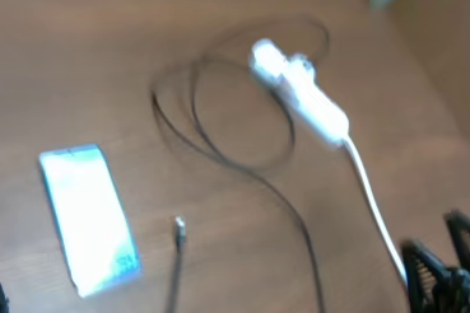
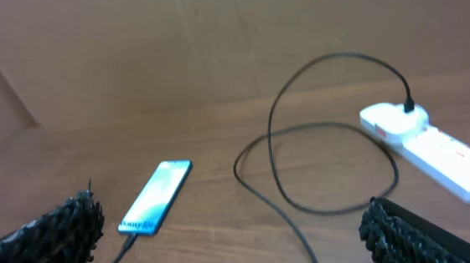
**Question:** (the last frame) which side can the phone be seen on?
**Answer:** left

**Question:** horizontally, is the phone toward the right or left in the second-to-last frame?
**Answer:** left

